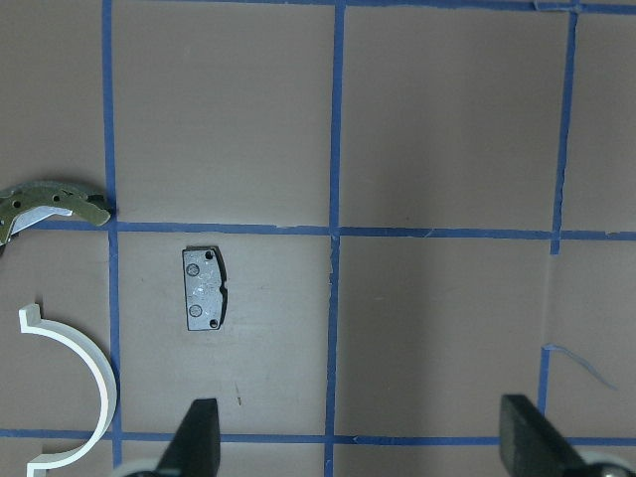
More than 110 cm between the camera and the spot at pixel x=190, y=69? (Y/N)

N

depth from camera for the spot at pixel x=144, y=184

49.2 cm or so.

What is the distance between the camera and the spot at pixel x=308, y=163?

About 49.2 cm.

